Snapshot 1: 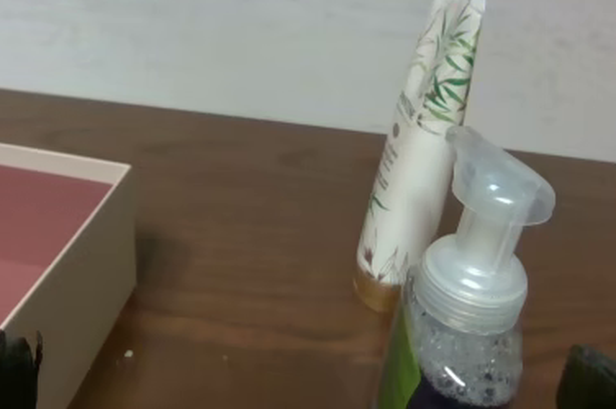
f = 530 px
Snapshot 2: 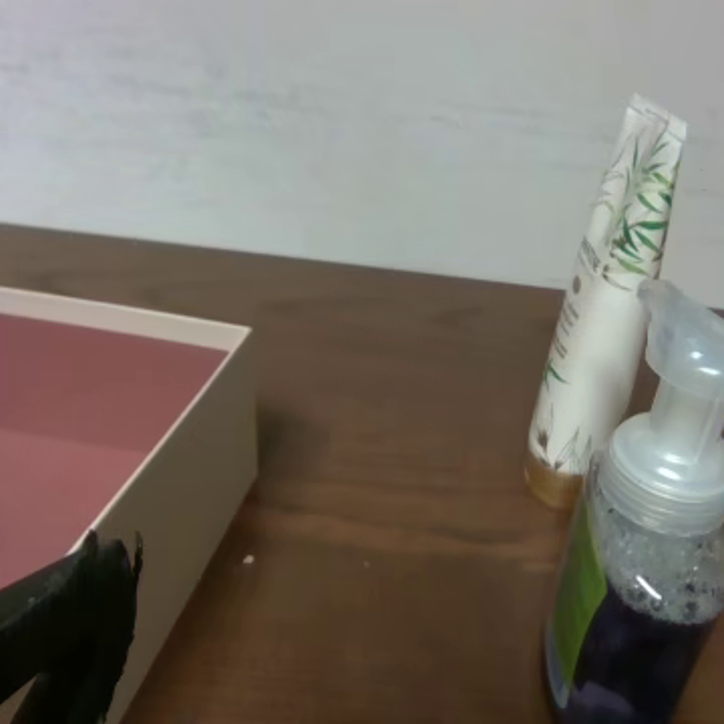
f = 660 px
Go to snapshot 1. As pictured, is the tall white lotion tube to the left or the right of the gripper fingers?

right

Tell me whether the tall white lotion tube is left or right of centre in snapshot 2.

right

